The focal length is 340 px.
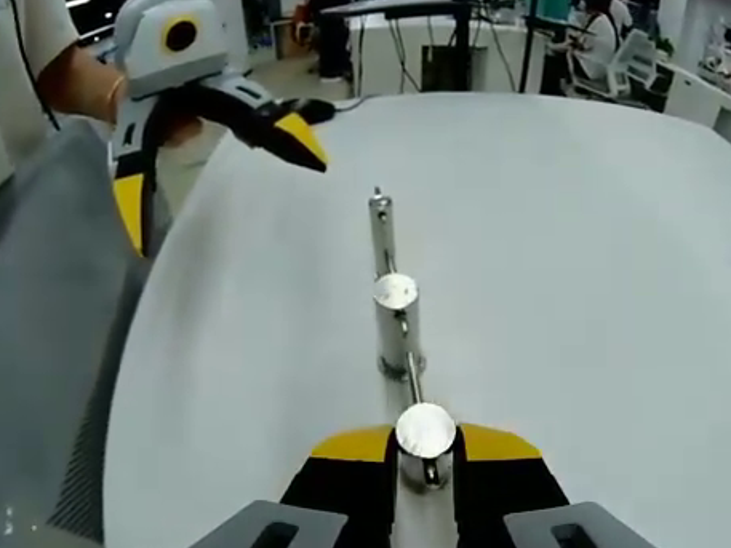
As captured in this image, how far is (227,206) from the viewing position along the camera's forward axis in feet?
1.069

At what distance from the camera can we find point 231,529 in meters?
0.049

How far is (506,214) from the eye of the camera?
272 millimetres

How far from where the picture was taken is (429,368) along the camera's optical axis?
18.5 centimetres

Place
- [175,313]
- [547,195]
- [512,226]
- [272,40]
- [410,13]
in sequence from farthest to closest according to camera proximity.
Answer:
[272,40] → [410,13] → [547,195] → [512,226] → [175,313]

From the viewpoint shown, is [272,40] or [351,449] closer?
[351,449]

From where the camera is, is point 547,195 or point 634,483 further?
point 547,195

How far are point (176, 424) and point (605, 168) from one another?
491mm

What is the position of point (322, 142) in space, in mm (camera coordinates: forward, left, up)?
(405, 58, 165)

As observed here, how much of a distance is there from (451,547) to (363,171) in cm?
32.8

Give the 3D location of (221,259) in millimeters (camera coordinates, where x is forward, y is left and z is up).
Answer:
(270, 123, 12)

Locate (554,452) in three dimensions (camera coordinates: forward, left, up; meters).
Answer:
(0.138, -0.094, -0.094)

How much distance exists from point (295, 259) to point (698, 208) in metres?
0.469

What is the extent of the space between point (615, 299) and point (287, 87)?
384.1 cm

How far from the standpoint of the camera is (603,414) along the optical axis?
144 millimetres

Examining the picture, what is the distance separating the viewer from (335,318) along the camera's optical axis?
0.217 metres

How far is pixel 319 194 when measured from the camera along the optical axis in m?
0.320

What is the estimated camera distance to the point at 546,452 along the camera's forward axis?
13.9 cm

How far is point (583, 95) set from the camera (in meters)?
1.717

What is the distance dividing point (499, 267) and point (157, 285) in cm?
28.3

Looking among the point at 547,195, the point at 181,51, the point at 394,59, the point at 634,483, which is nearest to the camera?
the point at 634,483

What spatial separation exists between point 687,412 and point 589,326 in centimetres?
9.6
